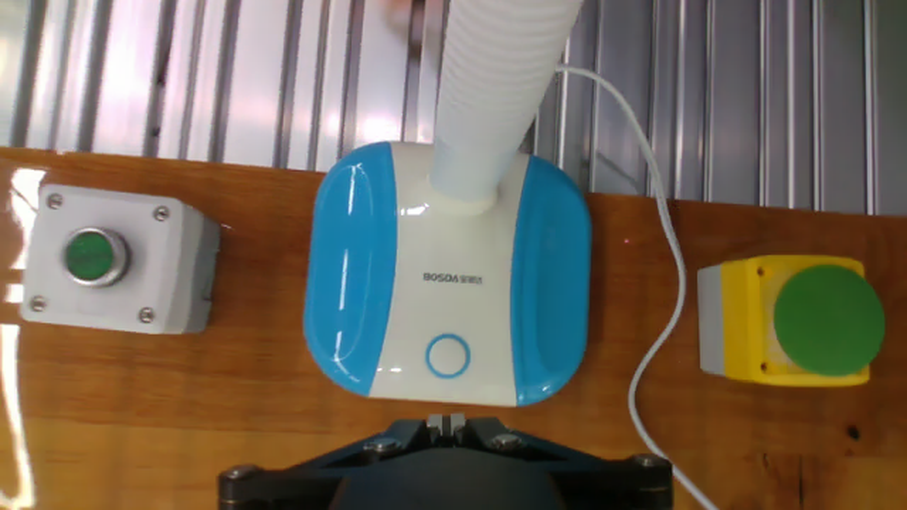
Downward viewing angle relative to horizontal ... 82 degrees
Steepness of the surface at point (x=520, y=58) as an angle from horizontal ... 80 degrees
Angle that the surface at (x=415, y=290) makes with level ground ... 4 degrees
